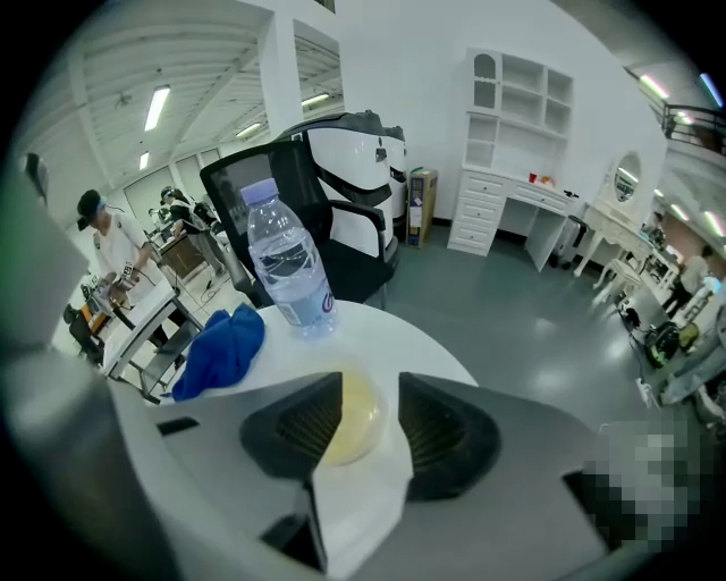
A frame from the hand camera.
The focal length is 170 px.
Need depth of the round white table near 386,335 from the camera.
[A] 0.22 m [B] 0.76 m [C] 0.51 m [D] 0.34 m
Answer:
A
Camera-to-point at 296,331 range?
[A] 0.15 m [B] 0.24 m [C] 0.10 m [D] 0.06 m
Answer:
B
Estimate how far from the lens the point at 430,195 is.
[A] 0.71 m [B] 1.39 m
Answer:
B
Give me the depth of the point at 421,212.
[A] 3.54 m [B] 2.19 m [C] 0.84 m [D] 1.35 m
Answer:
D
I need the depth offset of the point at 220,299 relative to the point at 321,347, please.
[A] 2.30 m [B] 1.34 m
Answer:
B
